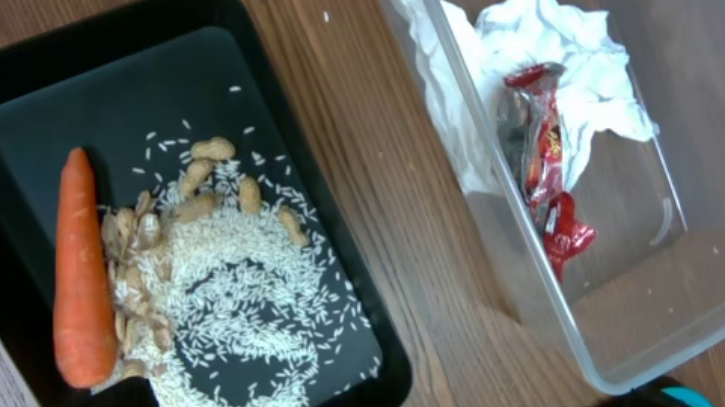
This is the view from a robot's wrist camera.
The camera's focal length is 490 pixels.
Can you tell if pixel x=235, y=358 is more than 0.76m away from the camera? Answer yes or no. No
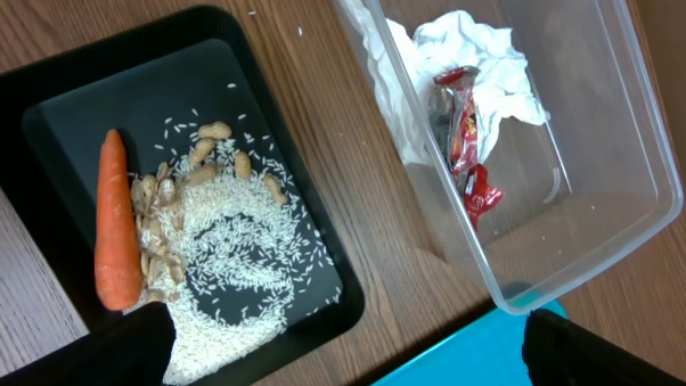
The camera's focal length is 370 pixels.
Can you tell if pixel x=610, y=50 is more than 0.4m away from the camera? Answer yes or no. No
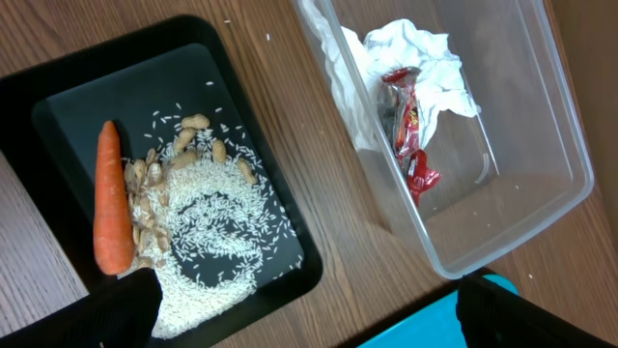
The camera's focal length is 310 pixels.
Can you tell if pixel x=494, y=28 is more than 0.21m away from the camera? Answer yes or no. Yes
